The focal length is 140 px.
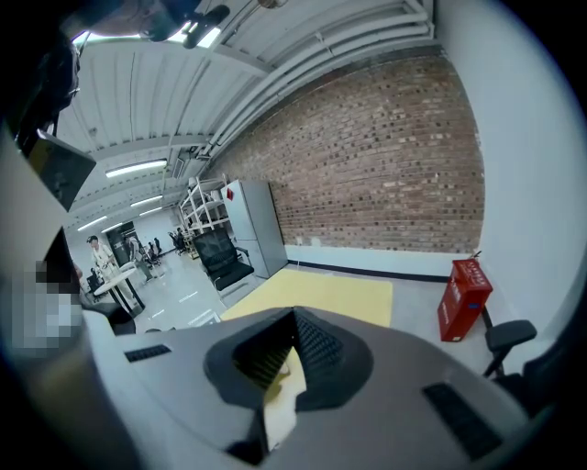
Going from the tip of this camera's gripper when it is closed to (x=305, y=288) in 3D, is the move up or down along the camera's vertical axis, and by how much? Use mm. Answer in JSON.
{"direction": "down", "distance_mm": 187}

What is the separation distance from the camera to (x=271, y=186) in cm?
201.2

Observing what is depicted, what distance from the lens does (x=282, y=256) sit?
2.21 m

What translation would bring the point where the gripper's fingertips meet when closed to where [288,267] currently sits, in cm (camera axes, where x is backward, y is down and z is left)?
(-210.3, 46.0, 9.9)

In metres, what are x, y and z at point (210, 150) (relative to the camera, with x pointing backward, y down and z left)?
(-2.162, -1.655, 1.624)

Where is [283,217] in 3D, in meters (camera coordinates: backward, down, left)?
(-2.101, -0.292, 0.171)

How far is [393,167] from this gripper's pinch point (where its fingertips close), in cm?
152.1

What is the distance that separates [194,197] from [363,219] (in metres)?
3.73

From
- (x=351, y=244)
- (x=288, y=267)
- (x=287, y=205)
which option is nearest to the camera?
(x=351, y=244)

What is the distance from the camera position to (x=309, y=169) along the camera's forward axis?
1578mm

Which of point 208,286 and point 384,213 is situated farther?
point 208,286

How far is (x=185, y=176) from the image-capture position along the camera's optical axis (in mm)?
3278

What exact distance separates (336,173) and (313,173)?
289mm

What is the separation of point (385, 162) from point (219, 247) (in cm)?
209.4

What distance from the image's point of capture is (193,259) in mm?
3695

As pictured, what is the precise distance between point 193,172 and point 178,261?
2951mm

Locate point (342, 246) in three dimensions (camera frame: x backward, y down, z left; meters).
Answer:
(-1.710, 0.133, -0.608)

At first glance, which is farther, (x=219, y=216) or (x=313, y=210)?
(x=219, y=216)

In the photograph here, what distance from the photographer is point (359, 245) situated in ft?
5.17

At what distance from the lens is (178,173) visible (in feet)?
8.77

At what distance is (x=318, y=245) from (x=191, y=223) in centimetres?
448.4

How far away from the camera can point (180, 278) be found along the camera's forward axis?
100.40 inches

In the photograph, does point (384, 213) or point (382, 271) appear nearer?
point (384, 213)

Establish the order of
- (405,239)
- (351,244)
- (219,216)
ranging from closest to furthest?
(405,239) → (351,244) → (219,216)

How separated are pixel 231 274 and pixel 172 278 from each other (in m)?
2.58

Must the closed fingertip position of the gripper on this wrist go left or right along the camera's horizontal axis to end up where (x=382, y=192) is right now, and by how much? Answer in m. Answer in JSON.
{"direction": "right", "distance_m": 0.889}

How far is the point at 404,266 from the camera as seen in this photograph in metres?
1.31
